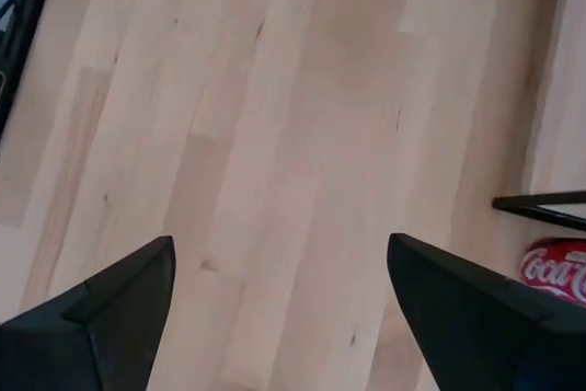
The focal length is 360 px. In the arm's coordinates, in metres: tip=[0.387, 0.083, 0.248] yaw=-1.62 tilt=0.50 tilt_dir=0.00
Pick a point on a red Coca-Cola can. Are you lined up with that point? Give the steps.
Red Coca-Cola can: at (560, 260)
Where the gripper would land: (264, 247)
Error right in the image ≈ 0.259 m
Error up in the image ≈ -0.009 m
Image right, in the arm's axes = (cos(yaw), sin(yaw)) = (cos(-1.62), sin(-1.62)) = (-0.049, -0.999)
Image up, in the arm's axes = (-sin(yaw), cos(yaw)) = (0.999, -0.049)
Move = error right × image right + error up × image up = 0.259 × (-0.049, -0.999) + (-0.009) × (0.999, -0.049) = (-0.022, -0.258) m
Target = tip + move = (0.387, 0.083) + (-0.022, -0.258) = (0.365, -0.175) m
Distance to move = √((-0.022)² + (-0.258)²) = 0.259 m
Lined up (within 0.02 m)? 0.259 ≥ 0.02, so no
